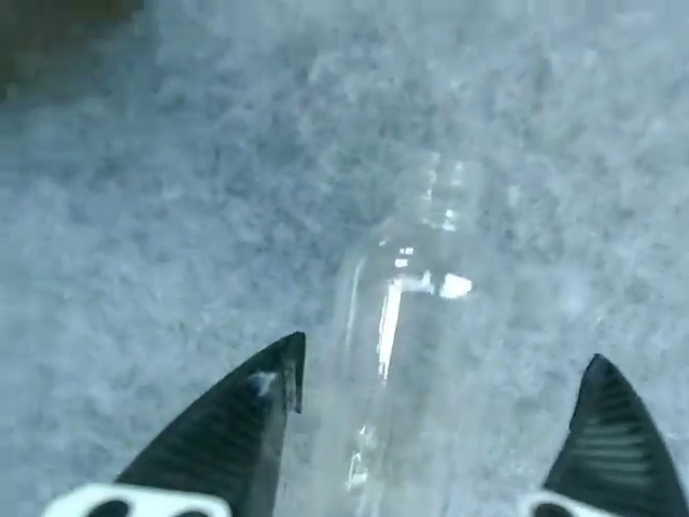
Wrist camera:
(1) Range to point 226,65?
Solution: The camera is 0.123 meters from point 226,65.
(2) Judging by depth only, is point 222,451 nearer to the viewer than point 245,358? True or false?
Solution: True
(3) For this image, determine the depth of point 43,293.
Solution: Around 0.139 meters.
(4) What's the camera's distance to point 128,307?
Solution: Around 0.141 meters.
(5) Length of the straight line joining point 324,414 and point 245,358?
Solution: It comes to 0.031 meters.
